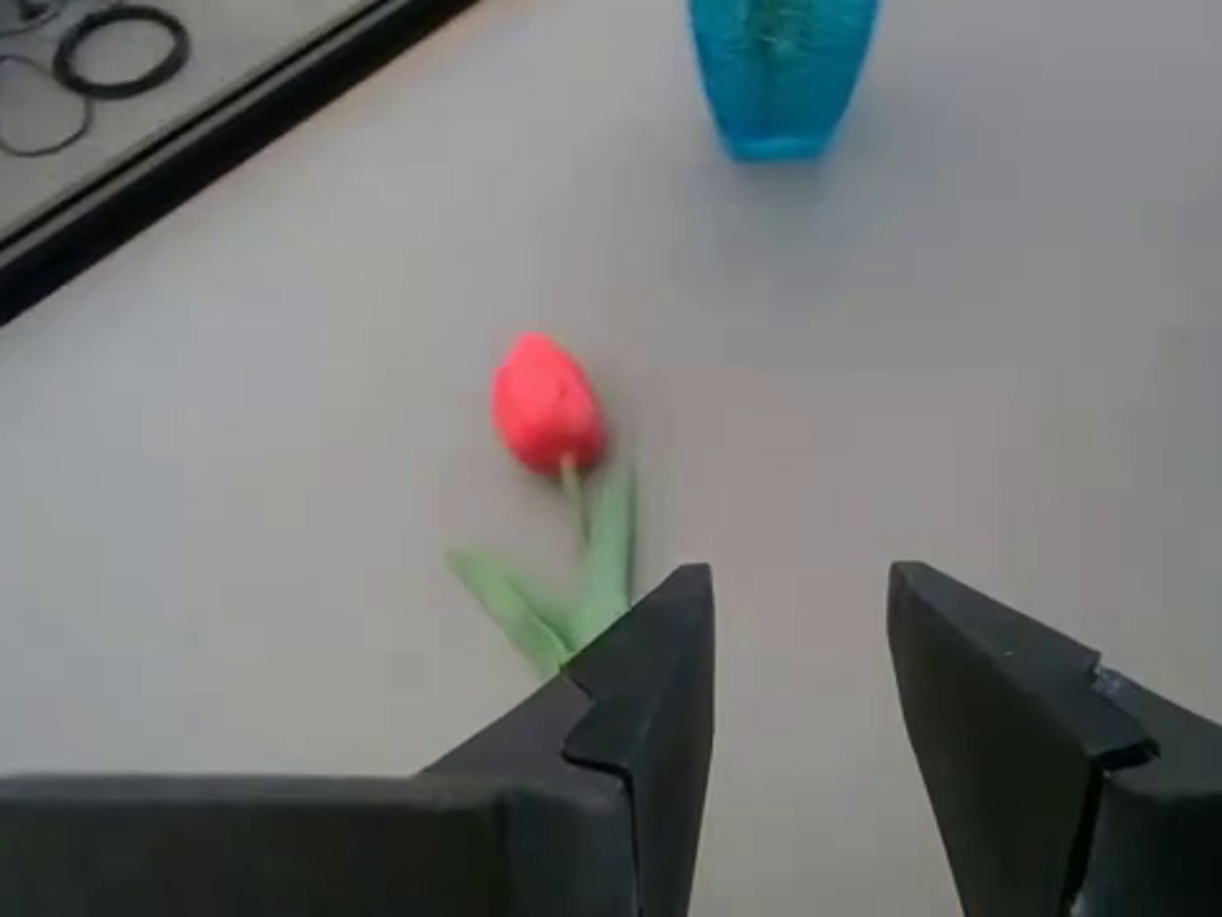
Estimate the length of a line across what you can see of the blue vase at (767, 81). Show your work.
Actual size ~ 5.7 cm
Edge pixels: (701, 81), (856, 81)
Apparent size = 856 - 701 = 155 px
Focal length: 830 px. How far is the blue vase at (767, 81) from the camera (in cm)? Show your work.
Depth = focal length * actual size / apparent size = 830 * 5.7 / 155 = 30.5 cm
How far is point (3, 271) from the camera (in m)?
0.314
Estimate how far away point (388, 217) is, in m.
0.340
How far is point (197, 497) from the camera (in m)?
0.278
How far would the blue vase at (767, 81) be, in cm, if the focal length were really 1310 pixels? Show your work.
Depth = focal length * actual size / apparent size = 1310 * 5.7 / 155 = 48.2 cm
